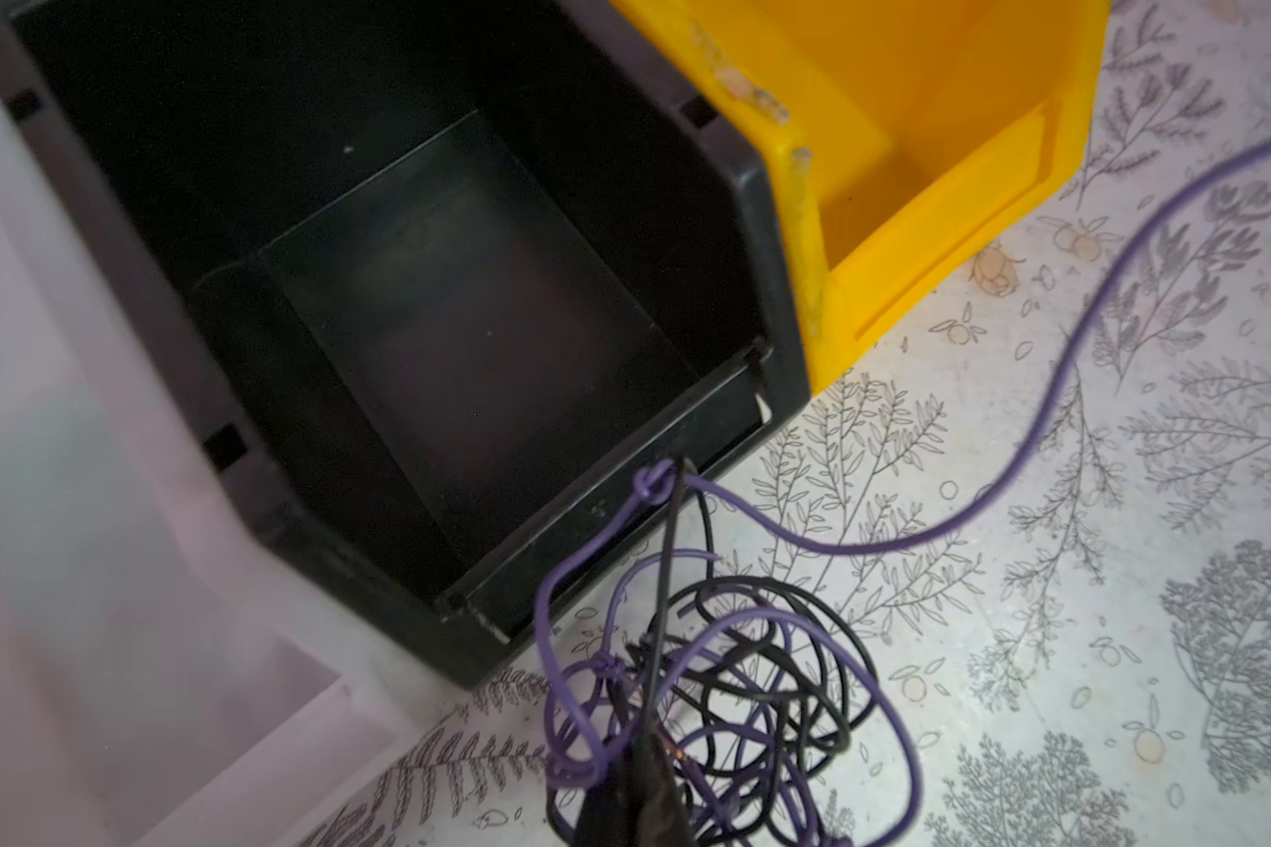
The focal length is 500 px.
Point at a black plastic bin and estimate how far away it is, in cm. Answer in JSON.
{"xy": [427, 226], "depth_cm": 18.4}
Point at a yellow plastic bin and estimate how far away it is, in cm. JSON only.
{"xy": [913, 110], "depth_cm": 17.5}
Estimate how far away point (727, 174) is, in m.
0.102
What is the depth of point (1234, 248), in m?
0.183
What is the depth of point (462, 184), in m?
0.187
